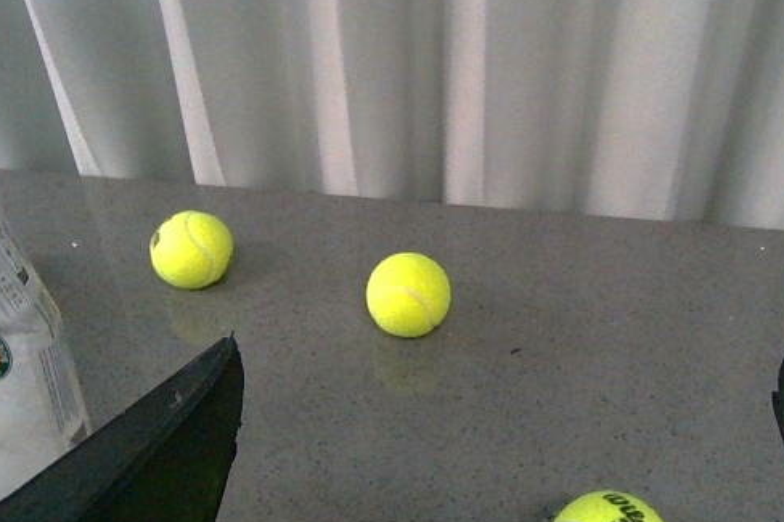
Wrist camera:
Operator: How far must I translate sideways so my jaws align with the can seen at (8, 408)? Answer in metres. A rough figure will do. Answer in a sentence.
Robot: With respect to the gripper tips, the lateral displacement of the can seen at (8, 408) is 0.20 metres to the left.
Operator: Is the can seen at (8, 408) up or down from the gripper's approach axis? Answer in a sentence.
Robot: For pointing at the can seen at (8, 408), the required vertical shift in the gripper's own frame is down.
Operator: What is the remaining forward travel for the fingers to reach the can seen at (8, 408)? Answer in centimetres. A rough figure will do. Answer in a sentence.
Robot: For the fingertips to be even with the can seen at (8, 408), the arm must advance 12 centimetres.
